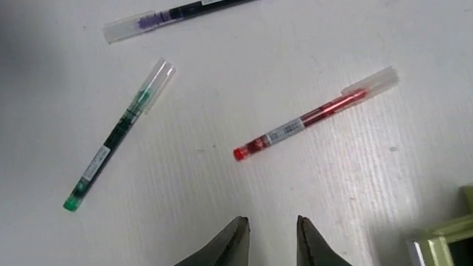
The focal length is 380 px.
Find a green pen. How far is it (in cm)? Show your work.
Pixel: (163, 71)
Endpoints: (70, 210), (168, 63)
Apparent size = √((168 − 70)² + (210 − 63)²) = 177 px
Physical size ≈ 14.2 cm
Distance = focal length × physical size / apparent size = 380 × 14.2 / 177 = 30.5 cm
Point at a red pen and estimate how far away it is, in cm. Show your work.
Pixel: (385, 79)
Endpoints: (233, 153), (396, 74)
Apparent size = √((396 − 233)² + (153 − 74)²) = 181 px
Physical size ≈ 14.1 cm
Distance = focal length × physical size / apparent size = 380 × 14.1 / 181 = 29.6 cm
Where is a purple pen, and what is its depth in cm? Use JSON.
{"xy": [126, 28], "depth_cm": 30.7}
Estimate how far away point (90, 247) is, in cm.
30.0
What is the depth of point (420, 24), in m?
0.298
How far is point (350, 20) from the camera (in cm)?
30.1
